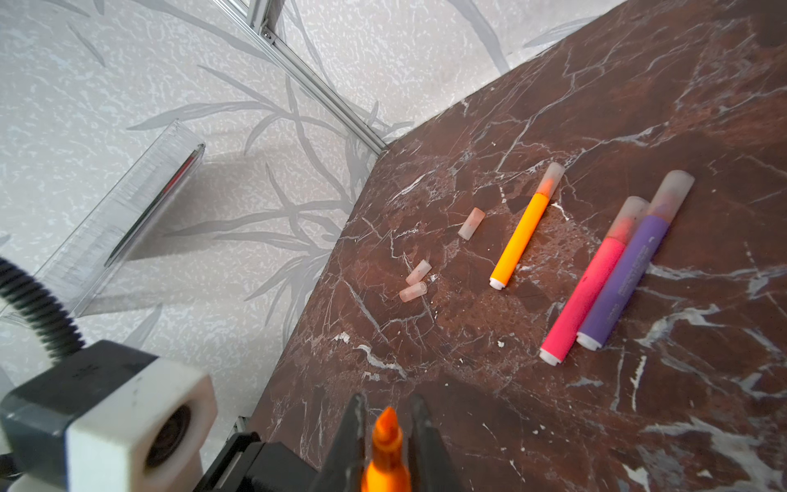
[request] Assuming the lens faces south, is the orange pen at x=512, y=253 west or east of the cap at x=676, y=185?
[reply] East
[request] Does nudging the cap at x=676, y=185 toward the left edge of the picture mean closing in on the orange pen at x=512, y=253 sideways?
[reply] Yes
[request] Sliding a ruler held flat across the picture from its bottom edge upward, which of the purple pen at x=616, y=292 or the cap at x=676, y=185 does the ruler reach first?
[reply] The purple pen
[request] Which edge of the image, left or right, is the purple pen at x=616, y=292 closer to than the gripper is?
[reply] Right
